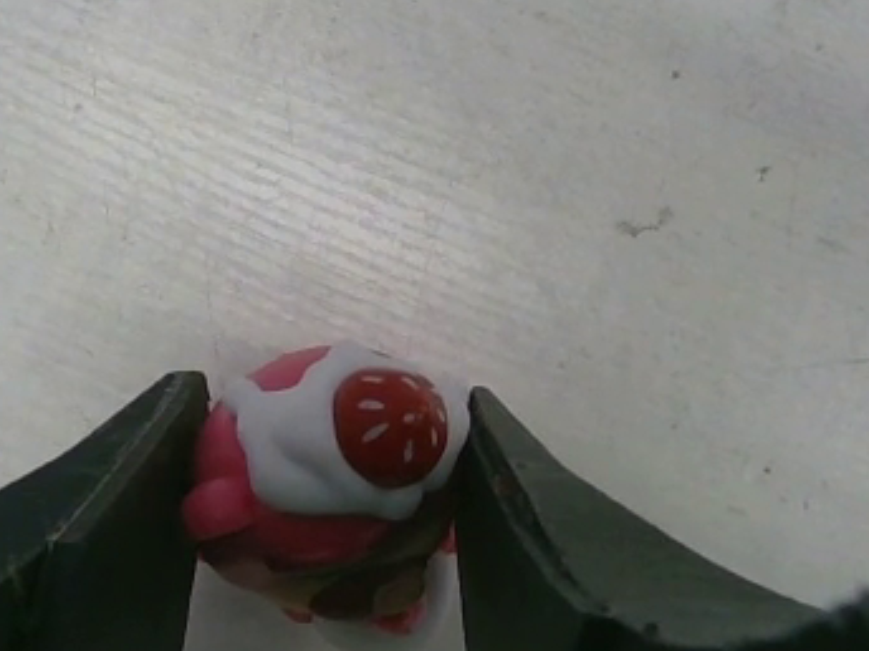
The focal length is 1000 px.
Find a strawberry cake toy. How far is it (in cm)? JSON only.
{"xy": [319, 505], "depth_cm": 11.7}
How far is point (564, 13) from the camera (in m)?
0.174
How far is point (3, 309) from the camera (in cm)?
16.5
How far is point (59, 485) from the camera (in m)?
0.100
